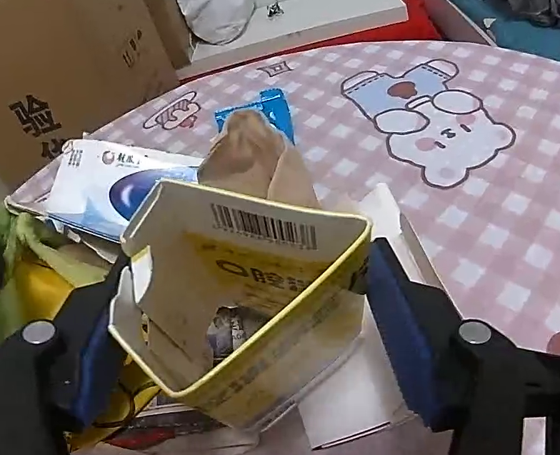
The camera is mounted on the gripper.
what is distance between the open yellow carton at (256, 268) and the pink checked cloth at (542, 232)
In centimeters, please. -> The estimated distance from the pink checked cloth at (542, 232) to the open yellow carton at (256, 268) is 14 centimeters.
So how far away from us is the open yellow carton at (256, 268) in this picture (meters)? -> The open yellow carton at (256, 268) appears at a camera distance of 0.14 meters.
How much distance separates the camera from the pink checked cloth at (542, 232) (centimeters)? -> Measured from the camera, the pink checked cloth at (542, 232) is 18 centimeters away.
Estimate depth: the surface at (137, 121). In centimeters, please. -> The camera sees the surface at (137, 121) at a depth of 35 centimeters.
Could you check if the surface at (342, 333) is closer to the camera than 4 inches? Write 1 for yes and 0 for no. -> 0
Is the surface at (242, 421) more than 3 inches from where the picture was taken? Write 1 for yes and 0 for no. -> 1
